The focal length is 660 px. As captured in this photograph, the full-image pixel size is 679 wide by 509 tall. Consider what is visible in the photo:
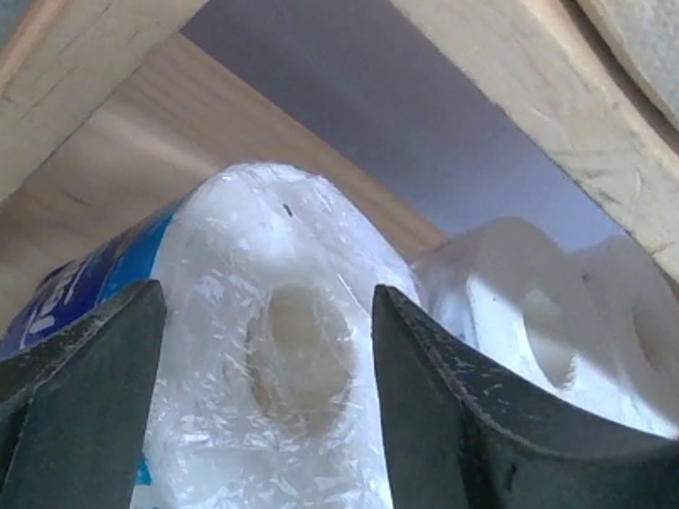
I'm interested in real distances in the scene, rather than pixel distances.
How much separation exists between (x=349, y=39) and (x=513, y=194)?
0.629 ft

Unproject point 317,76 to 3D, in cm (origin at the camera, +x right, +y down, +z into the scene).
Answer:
(-1.4, -11.0, 40.4)

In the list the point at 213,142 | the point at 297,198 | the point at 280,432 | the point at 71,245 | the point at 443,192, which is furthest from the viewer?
the point at 443,192

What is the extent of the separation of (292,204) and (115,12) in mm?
105

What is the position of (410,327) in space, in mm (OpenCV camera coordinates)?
(12, 12, 112)

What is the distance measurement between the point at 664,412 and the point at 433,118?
0.706 feet

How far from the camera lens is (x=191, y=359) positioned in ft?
0.510

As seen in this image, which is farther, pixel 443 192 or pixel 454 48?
pixel 443 192

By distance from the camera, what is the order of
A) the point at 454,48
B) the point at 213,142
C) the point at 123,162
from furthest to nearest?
the point at 213,142 > the point at 123,162 > the point at 454,48

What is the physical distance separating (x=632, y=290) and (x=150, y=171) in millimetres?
258

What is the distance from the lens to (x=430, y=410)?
8.0cm

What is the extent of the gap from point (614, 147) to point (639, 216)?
0.74 inches

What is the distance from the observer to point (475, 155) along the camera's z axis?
467 millimetres

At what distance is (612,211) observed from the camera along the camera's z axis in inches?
4.64

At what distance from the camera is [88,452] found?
107 mm

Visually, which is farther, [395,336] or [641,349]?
[641,349]

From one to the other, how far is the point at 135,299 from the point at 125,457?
31mm

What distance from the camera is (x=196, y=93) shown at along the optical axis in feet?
1.109

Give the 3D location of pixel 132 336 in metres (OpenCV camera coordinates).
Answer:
(-0.042, 0.016, 0.131)

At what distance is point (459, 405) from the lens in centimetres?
8.0

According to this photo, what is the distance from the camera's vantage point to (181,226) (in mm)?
167

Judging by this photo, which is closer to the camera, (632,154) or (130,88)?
(632,154)

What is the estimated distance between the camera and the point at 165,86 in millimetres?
324
